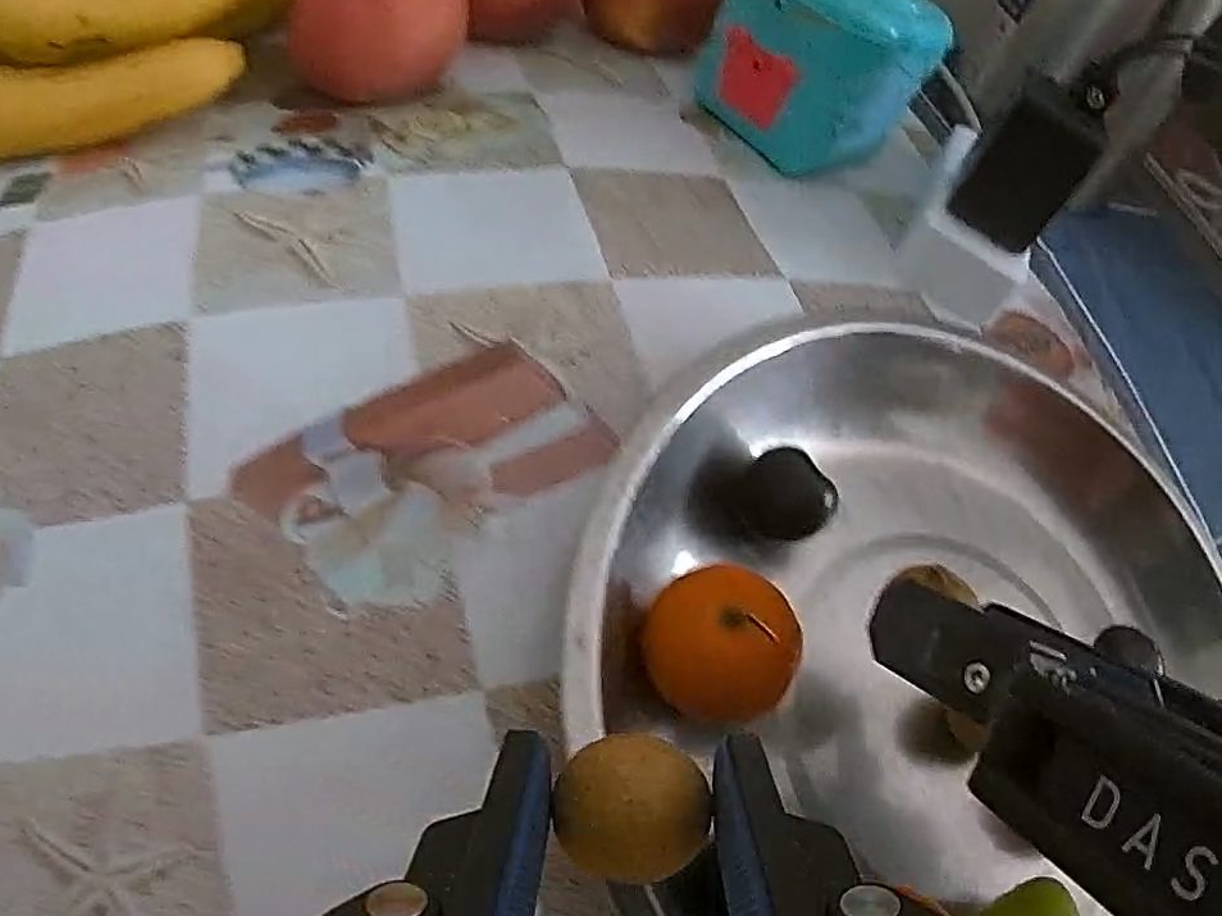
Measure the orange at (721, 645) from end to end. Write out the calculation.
Real size ~ 3.6 cm
Endpoints: (686, 574), (757, 716)
Apparent size = sqrt((757 - 686)**2 + (716 - 574)**2) = 159 px
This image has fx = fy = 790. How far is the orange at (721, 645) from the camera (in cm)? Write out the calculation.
Distance from the camera = focal length * real size / apparent size = 790 * 3.6 / 159 = 17.9 cm
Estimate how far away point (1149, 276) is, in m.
0.370
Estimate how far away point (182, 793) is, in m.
0.153
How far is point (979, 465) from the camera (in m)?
0.248
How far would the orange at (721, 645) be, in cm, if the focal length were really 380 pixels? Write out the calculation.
Distance from the camera = focal length * real size / apparent size = 380 * 3.6 / 159 = 8.6 cm
